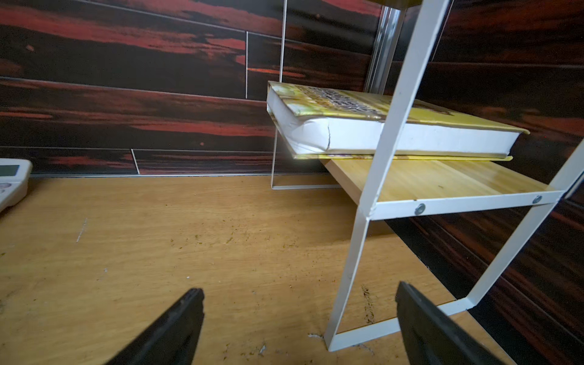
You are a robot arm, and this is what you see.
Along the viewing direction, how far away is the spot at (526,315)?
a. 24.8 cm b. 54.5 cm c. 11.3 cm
a
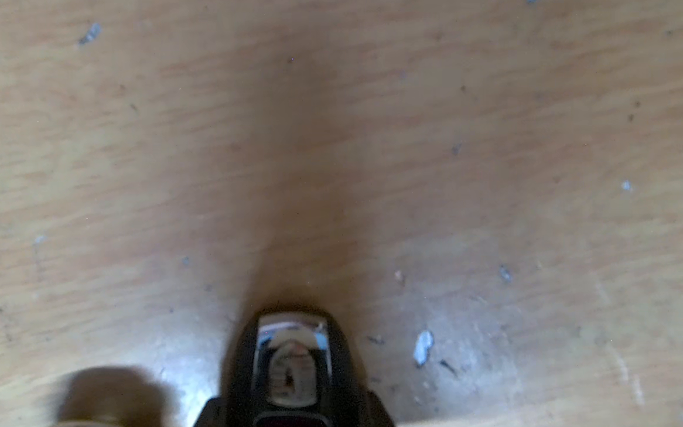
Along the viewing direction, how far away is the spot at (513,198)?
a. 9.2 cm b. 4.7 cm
a
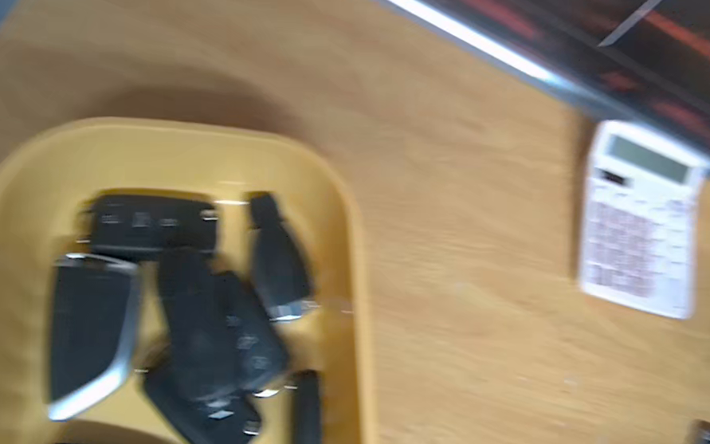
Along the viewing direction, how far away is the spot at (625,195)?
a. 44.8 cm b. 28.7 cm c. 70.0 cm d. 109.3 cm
a
